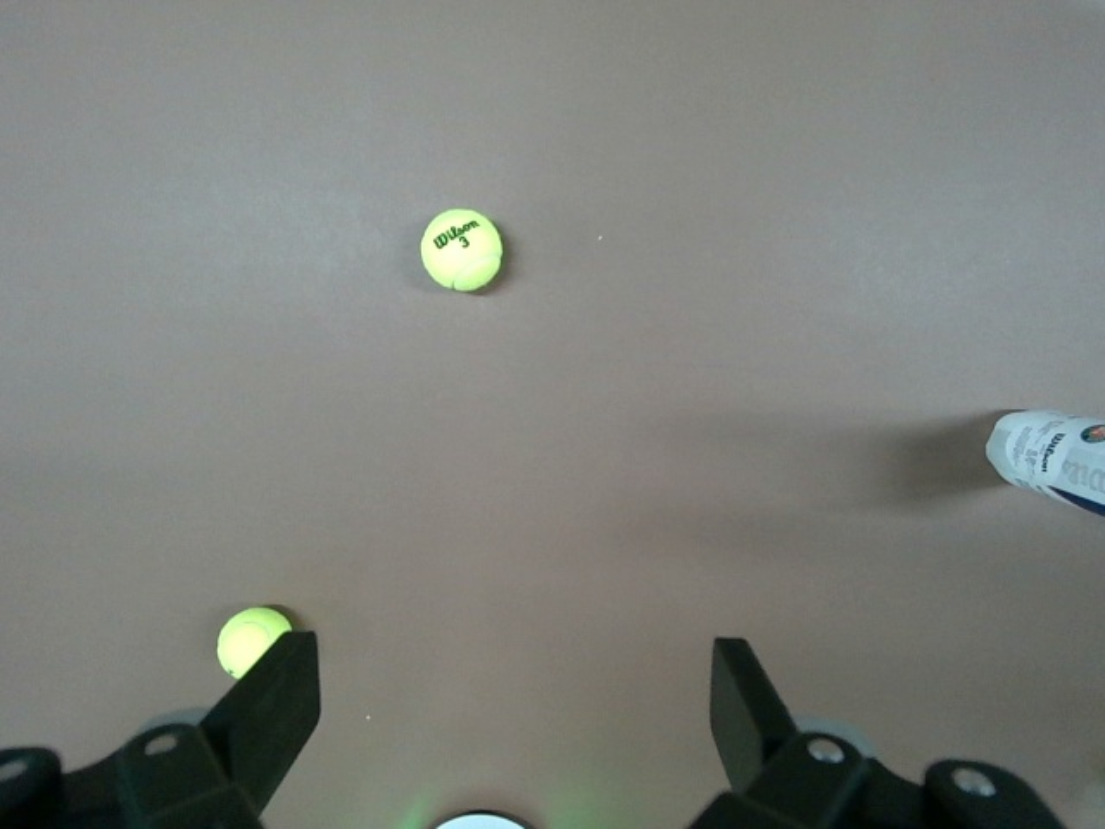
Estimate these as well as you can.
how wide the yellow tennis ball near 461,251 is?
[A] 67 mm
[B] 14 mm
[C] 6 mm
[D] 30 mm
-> A
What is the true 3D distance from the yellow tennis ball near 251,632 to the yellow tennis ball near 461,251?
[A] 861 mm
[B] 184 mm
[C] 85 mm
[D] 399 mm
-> D
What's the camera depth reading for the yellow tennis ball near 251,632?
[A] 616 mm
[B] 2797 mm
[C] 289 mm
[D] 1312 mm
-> A
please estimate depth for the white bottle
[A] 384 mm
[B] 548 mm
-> B
